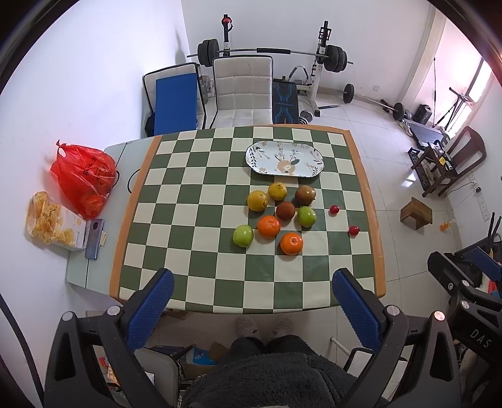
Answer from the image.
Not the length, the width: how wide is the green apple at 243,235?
Around 0.056 m.
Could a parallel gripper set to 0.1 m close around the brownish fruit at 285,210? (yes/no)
Yes.
